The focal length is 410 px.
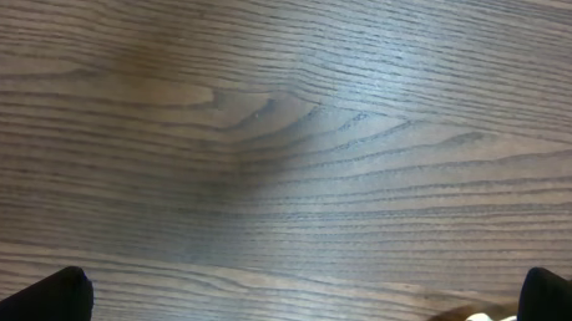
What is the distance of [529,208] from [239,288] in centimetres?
21.7

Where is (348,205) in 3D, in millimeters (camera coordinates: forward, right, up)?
(283, 44, -32)

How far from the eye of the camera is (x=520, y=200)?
288mm

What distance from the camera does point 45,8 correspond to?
24.8 cm

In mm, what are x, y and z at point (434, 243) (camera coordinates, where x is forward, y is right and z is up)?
(292, 108, -60)

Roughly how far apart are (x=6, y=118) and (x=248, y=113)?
0.15 metres

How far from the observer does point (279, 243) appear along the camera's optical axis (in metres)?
0.29

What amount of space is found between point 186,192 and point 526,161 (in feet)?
0.79

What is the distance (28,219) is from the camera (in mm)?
274

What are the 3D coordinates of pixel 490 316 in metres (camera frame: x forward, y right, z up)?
(0.306, 0.156, -0.120)

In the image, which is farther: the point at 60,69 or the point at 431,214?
the point at 431,214

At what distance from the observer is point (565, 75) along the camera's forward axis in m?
0.27

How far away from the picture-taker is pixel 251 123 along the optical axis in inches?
10.55

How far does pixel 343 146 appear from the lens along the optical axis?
0.898 ft

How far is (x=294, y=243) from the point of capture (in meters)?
0.29

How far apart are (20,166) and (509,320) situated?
0.936 ft

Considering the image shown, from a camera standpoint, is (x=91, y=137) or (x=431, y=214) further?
(x=431, y=214)

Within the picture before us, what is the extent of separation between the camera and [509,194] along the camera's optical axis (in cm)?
28.7

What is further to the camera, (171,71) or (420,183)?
(420,183)

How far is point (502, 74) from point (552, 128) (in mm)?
56

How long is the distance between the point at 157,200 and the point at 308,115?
116mm
